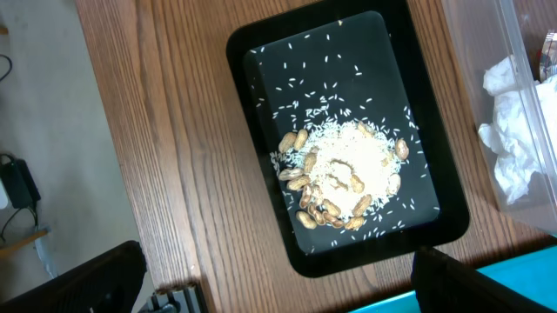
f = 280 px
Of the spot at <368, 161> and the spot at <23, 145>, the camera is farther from the spot at <23, 145>.
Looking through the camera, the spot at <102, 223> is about 1.189 m away.
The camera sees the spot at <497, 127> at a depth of 0.287 m.
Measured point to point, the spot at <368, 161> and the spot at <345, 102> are 0.071 m apart.
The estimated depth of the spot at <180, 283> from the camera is 0.343 m.
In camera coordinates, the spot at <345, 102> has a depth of 0.319 m.
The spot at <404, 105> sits 0.315 m from the camera.
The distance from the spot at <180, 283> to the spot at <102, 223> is 1.063 m.
